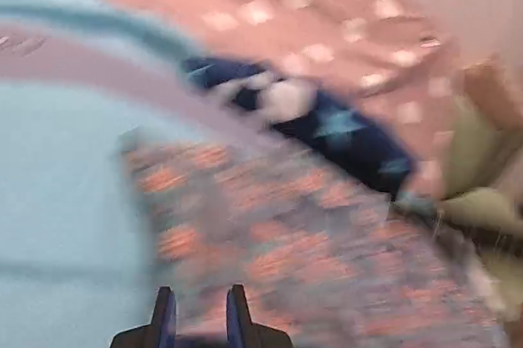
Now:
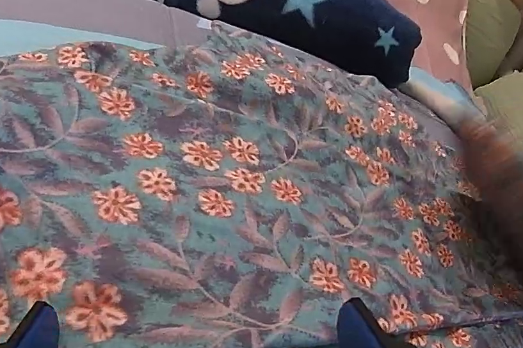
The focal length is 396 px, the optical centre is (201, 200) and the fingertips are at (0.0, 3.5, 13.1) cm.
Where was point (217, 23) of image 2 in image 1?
[288, 142]
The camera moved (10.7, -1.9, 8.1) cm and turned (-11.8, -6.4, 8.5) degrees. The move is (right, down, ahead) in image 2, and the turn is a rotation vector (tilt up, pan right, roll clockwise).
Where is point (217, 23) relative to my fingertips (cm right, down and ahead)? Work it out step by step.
In image 1: (288, 142)
Lens distortion: large, but it mostly cancels out here
With the camera's turn undone = (288, 142) rotated by (11.8, 6.4, -8.5) degrees = (325, 35)
Shift in x = 325 − 217 = 108 px
Pixels from centre = 325 − 201 = 124 px
Depth = (focal length × move right − pixels from centre × move ahead) / shift = (396 × 10.7 − 124 × 8.1) / 108 = (4237.2 − 1004.4) / 108 = 3232.8 / 108 = 29.9 cm
Right of the camera ≈ 1.4 cm
Down from the camera ≈ -14.5 cm
From the fingertips = (right, down, depth) − fingertips = (1.4, -14.5, 29.9) − (0.0, 3.5, 13.1) = (1.4, -18.0, 16.8) cm
Between the fingers? no
